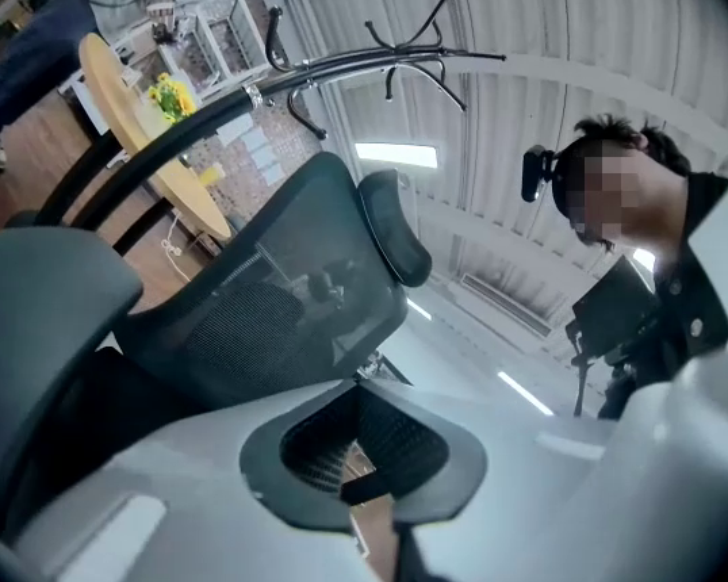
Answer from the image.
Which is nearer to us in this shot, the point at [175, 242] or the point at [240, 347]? That would be the point at [240, 347].
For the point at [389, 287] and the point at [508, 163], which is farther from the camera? The more distant is the point at [508, 163].
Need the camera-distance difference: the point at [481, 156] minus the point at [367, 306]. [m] Just about 1.10 meters.
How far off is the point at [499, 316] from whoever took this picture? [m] 2.48 meters, roughly.
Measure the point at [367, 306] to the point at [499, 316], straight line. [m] 2.69 meters
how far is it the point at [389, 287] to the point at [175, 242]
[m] It comes to 2.27 meters.
